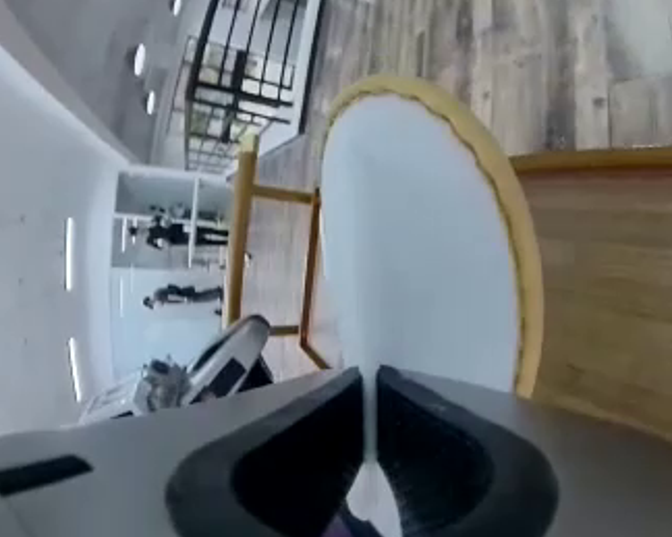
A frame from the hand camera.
farther from camera: pixel (198, 81) or pixel (372, 44)?
1. pixel (372, 44)
2. pixel (198, 81)
Answer:
2
How far is pixel (322, 86) from me, looking through this camera?
1. 7.3 ft
2. 19.5 ft
3. 11.9 ft
4. 31.8 ft
Answer:
1
Would you say pixel (272, 297) sits under 8 ft away from the camera?
1. No
2. Yes
Answer:
1
Need depth of pixel (326, 59) from the camera.
1. 13.1 ft
2. 23.9 ft
3. 7.1 ft
Answer:
3
